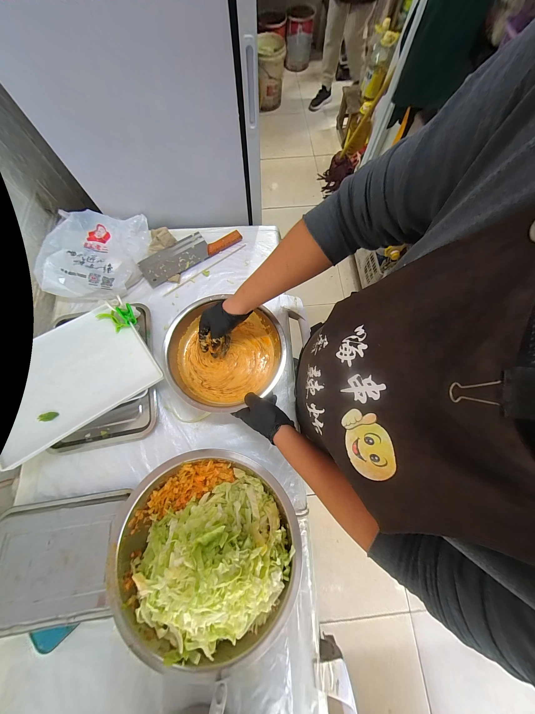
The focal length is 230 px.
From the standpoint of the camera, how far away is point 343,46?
5.201ft

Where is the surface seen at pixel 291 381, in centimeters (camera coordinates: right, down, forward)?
(6.2, 6.5, 59.2)

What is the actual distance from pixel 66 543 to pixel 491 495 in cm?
73.8

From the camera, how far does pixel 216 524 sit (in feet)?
1.30

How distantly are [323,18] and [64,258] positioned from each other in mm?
2582

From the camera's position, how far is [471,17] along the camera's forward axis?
0.71 m

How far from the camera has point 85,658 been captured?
0.49 m

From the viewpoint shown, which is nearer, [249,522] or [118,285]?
[249,522]

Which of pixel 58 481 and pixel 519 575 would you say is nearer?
pixel 519 575

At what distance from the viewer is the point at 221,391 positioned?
562 mm

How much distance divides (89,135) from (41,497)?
89.7 cm

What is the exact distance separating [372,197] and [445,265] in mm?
162

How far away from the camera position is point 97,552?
473 mm

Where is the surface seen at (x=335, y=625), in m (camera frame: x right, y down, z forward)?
(0.370, 1.455, 1.228)

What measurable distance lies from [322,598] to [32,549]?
1492mm

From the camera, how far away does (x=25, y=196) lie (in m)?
0.74

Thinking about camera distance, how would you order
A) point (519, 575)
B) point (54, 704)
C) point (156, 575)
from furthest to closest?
1. point (54, 704)
2. point (156, 575)
3. point (519, 575)

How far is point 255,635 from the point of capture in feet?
1.28

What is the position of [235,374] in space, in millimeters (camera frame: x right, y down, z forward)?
(-81, 44, 571)

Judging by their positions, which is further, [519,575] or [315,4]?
[315,4]

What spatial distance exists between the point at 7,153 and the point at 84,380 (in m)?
0.79

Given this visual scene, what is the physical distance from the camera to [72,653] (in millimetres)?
495

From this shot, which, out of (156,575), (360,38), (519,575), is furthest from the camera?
(360,38)
